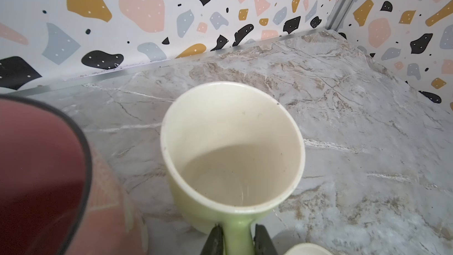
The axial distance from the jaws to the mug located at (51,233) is 2.9 cm.
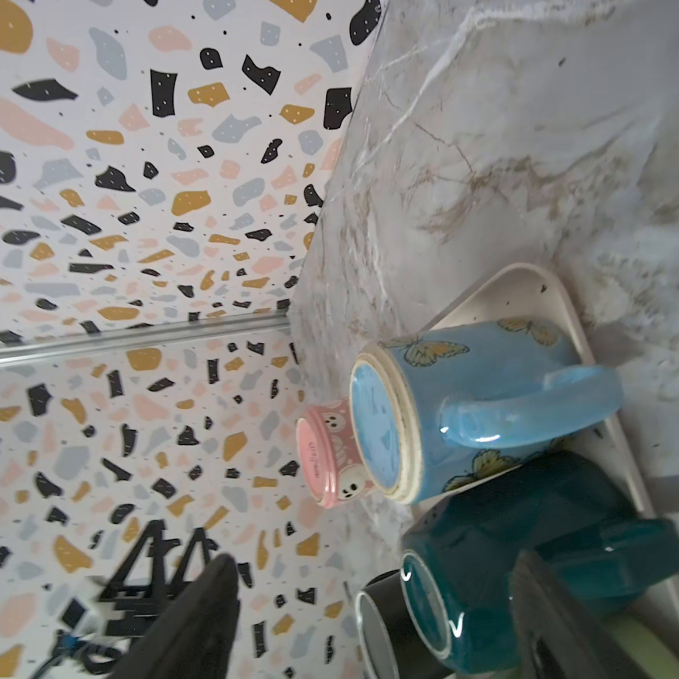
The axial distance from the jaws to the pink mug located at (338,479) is 18.1 cm.
